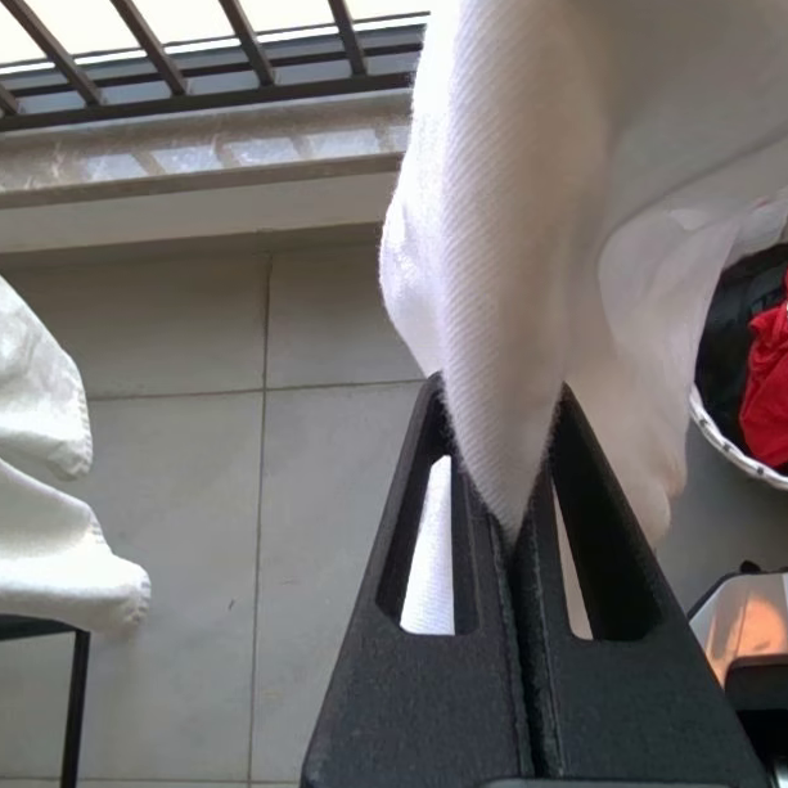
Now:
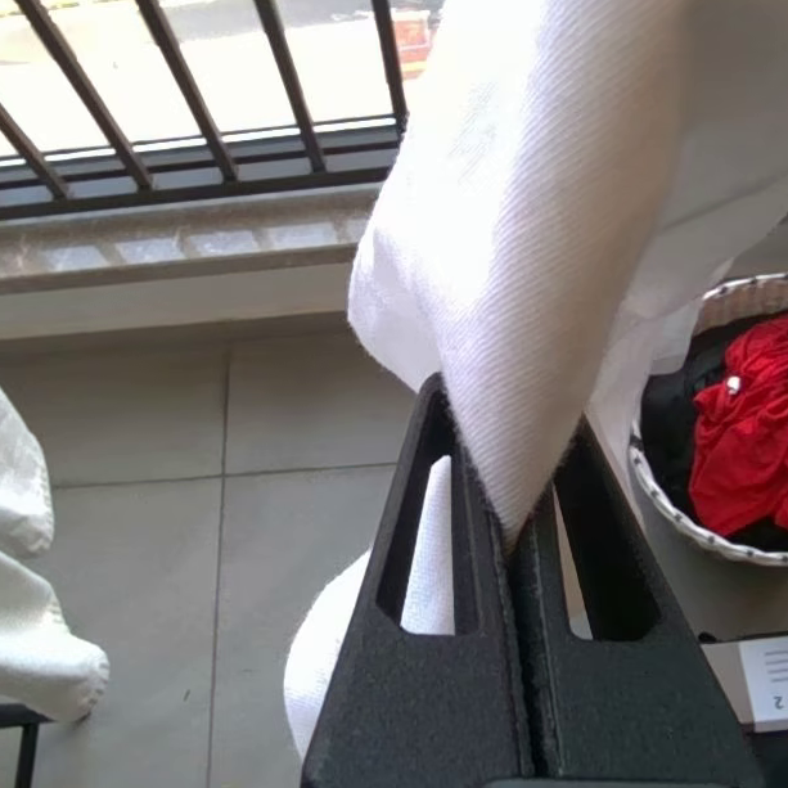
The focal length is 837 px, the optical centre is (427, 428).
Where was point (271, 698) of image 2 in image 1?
[312, 609]
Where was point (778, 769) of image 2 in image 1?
out of view
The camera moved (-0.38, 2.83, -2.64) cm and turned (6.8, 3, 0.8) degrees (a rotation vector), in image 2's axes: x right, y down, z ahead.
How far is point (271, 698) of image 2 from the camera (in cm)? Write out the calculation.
Same point in image 1: (312, 609)
Lens distortion: small
Corrected for the turn = (312, 609) rotated by (-6.8, -3, -0.8) degrees = (266, 720)
Shift in y = 720 - 698 = 22 px
Pixels from centre = 720 - 428 = 292 px
Depth = (focal length * move down - pixels from centre * move ahead) / shift = (837 * 2.83 - 292 * (-2.64)) / 22 = (2368.71 - (-770.88)) / 22 = 3139.59 / 22 = 142.7 cm
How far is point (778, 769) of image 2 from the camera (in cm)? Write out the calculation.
Same point in image 1: out of view, so can't triangulate
Depth by eye ≈ 103.3 cm
